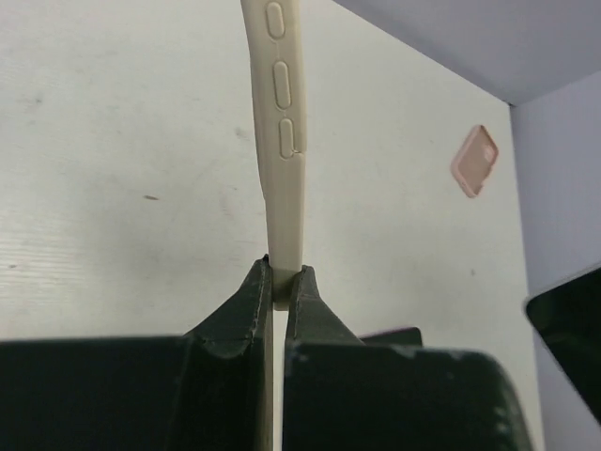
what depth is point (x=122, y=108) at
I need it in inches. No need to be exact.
14 inches

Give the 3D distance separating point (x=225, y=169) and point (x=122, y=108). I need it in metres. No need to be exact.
0.12 metres

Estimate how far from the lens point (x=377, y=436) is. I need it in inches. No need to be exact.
1 inch

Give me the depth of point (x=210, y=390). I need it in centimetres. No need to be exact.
4 centimetres

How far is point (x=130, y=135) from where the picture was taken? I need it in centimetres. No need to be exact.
36 centimetres

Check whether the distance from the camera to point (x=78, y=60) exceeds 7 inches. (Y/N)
Y

